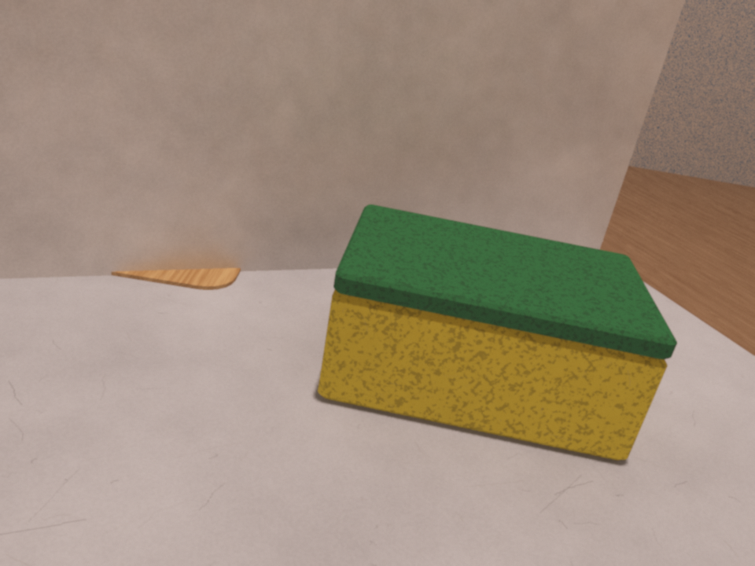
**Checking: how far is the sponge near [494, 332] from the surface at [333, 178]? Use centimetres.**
10.3 cm

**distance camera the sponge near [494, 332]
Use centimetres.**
17.0 cm

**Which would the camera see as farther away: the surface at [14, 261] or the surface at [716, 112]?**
the surface at [716, 112]

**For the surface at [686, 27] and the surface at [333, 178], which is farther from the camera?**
the surface at [686, 27]

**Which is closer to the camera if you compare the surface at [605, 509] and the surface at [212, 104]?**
the surface at [605, 509]

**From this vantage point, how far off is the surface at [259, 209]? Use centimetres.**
24.0 cm

